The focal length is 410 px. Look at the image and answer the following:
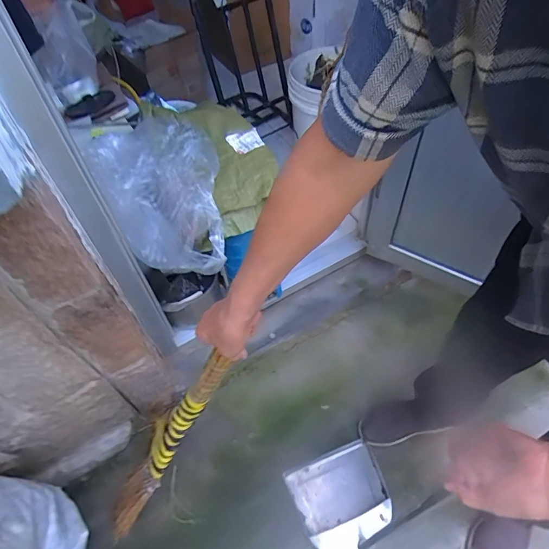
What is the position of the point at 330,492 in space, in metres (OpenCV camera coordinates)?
(0.139, 0.546, 1.015)

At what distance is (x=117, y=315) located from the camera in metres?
0.808

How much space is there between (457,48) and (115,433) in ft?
3.900

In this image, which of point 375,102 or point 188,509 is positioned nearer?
point 375,102

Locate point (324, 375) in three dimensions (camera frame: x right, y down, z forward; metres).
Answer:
(0.154, 0.311, 1.246)

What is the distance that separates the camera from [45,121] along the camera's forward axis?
0.719 metres

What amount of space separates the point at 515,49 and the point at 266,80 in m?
2.189

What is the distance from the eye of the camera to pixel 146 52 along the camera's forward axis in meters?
2.182

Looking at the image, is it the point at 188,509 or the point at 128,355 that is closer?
the point at 128,355

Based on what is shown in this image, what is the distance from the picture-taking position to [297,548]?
101.1 centimetres

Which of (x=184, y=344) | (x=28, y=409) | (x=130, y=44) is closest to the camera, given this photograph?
(x=28, y=409)

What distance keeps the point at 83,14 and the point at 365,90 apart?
1.460m

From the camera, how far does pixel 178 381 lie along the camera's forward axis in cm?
116.2

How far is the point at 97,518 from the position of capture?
1.057 metres

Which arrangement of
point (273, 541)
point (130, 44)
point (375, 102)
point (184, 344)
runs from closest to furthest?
point (375, 102)
point (273, 541)
point (184, 344)
point (130, 44)

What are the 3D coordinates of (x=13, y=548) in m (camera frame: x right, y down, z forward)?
(-0.429, 0.451, 0.668)

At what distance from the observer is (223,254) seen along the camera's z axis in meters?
0.883

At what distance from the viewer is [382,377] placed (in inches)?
47.76

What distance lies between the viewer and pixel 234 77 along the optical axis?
2346 mm

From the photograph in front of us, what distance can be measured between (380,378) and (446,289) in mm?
368

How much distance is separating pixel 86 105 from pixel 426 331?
1342 millimetres

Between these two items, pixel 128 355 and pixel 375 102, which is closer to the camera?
pixel 375 102

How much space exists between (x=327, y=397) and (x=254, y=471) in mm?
293
